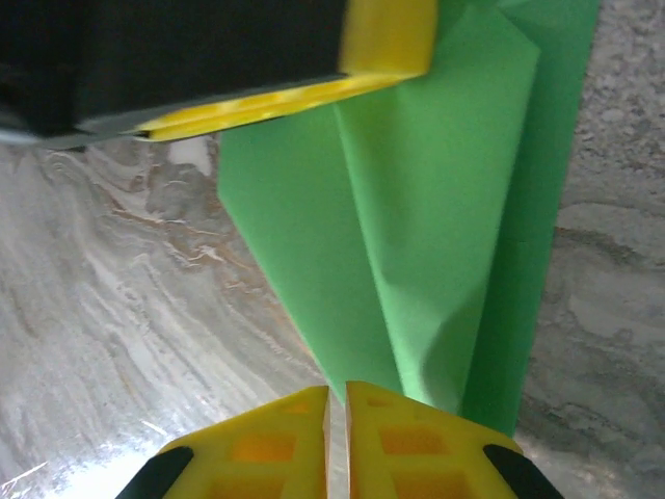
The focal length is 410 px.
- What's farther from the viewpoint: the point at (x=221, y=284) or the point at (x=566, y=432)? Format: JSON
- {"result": "point at (x=221, y=284)"}
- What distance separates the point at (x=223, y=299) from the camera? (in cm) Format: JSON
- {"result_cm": 14.0}
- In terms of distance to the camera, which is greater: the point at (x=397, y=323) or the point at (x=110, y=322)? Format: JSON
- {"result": "point at (x=110, y=322)"}
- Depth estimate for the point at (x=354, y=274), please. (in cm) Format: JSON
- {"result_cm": 11.2}
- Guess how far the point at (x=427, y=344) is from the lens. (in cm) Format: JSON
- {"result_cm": 10.0}
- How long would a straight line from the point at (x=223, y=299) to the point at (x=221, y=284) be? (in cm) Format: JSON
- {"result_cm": 0.5}
